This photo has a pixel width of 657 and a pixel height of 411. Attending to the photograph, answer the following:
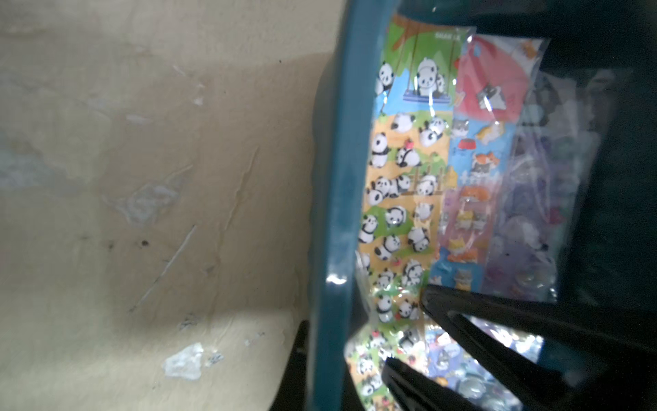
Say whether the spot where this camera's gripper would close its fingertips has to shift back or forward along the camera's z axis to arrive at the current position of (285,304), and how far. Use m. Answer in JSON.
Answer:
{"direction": "forward", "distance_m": 0.022}

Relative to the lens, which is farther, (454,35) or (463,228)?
(463,228)

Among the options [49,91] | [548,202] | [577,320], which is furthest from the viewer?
[548,202]

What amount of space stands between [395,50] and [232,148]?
0.249 ft

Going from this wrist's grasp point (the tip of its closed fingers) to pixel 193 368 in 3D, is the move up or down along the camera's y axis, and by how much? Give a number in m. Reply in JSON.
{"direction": "down", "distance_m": 0.022}

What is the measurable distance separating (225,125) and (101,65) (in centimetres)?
4.1

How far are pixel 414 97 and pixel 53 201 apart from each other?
5.42 inches

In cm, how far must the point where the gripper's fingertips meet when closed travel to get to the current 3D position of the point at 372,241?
4.4

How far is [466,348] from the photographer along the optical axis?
0.118 metres

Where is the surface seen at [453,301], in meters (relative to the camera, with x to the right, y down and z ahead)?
(0.067, 0.047, 0.113)

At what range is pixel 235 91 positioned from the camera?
92mm

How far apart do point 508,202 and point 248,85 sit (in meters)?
0.135

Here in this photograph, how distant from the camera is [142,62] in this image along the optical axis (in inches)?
3.13

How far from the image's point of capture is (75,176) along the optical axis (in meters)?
0.078

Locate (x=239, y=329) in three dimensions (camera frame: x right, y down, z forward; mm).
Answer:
(-38, 59, 111)

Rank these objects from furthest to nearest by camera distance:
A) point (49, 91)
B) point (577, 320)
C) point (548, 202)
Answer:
point (548, 202) > point (577, 320) > point (49, 91)

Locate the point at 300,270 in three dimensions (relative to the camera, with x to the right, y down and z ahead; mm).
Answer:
(-9, 34, 117)

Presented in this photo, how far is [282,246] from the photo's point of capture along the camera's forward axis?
4.38 inches

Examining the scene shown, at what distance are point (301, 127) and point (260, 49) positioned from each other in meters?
0.033

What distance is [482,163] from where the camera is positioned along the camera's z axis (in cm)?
10.9

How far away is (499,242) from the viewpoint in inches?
4.88

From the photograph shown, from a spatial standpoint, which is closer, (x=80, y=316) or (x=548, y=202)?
(x=80, y=316)

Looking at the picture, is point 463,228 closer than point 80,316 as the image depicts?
No

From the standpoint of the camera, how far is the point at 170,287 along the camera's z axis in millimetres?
96

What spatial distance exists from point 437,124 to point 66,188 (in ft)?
0.467

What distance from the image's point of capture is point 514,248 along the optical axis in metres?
0.125

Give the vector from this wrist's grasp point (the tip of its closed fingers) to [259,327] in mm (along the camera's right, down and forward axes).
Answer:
(-29, 9, 19)
